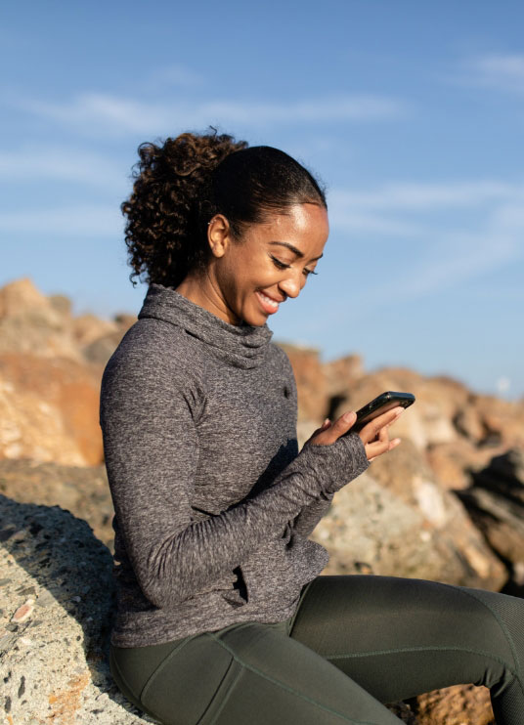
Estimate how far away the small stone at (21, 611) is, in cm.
266.2
